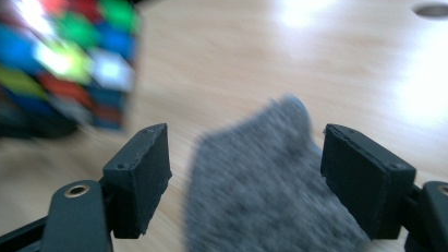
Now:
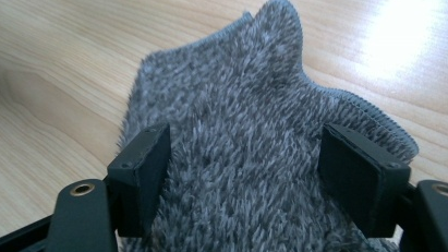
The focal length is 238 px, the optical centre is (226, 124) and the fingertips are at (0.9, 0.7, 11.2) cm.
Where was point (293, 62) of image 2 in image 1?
[305, 142]
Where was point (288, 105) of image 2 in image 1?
[304, 171]
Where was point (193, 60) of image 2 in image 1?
[235, 141]
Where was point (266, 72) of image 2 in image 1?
[284, 149]
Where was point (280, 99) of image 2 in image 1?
[298, 168]
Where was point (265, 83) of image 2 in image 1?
[284, 157]
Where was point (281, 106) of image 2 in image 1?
[298, 172]
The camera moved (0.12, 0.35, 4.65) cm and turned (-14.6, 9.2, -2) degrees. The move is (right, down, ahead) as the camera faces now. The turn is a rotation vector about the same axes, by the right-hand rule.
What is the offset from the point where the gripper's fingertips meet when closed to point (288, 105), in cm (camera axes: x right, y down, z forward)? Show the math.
Same point in image 1: (304, 171)
Lens distortion: too large to triangulate
Estimated depth ≈ 11.6 cm
Right of the camera = (x - centre x) · depth / focal length = (288 - 226) · 11.6 / 238 = 3.0 cm
Down from the camera = (y - centre y) · depth / focal length = (105 - 124) · 11.6 / 238 = -0.9 cm
Offset = (right, down, depth) - fingertips = (3.0, -0.9, 11.6) - (0.9, 0.7, 11.2) = (2.1, -1.6, 0.4) cm
Between the fingers? maybe
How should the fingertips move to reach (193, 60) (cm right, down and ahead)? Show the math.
Same point in image 1: (235, 141)
Lens distortion: small
Without the rotation = (235, 141) rotated by (14.6, -9.2, 2) degrees = (197, 79)
Parallax in y = 79 - 60 = 19 px
Pixels from centre = 79 - 124 = -45 px
Depth = (focal length · move down - pixels from centre · move ahead) / parallax = (238 · 0.35 - (-45) · 4.65) / 19 = (83.3 - (-209.25)) / 19 = 292.55 / 19 = 15.4 cm
Right of the camera = (x - centre x) · depth / focal length = (193 - 226) · 15.4 / 238 = -2.1 cm
Down from the camera = (y - centre y) · depth / focal length = (60 - 124) · 15.4 / 238 = -4.1 cm
Offset = (right, down, depth) - fingertips = (-2.1, -4.1, 15.4) - (0.9, 0.7, 11.2) = (-3.0, -4.8, 4.2) cm
Between the fingers? no
